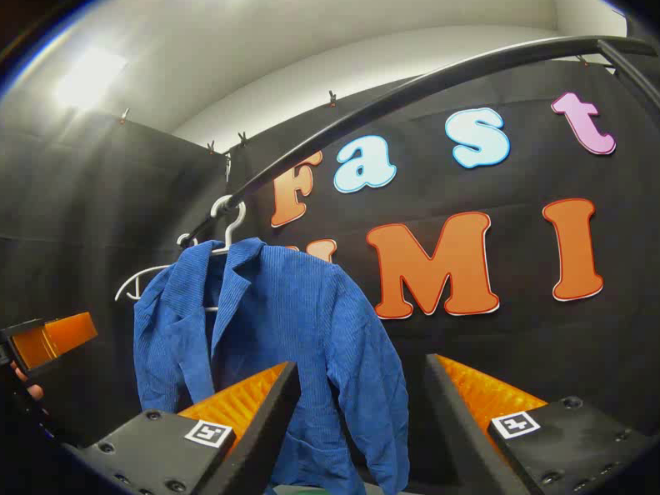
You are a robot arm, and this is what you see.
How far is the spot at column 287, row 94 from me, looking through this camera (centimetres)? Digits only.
176.2

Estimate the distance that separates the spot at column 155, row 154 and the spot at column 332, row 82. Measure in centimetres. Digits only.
128.9

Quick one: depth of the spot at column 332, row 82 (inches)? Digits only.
60.6

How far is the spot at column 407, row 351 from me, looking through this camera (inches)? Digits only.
29.0

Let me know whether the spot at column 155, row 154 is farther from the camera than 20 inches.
Yes

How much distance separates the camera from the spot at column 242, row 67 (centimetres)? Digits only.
188.8

